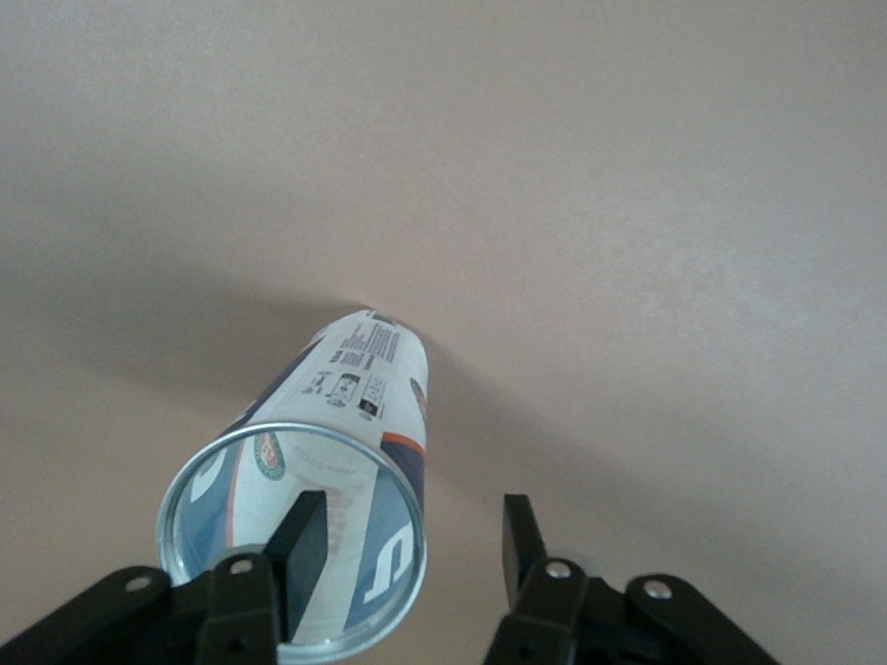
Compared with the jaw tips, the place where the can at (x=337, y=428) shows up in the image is higher.
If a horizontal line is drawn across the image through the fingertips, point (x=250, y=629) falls below it.
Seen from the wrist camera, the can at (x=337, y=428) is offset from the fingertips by 1.9 cm to the left.
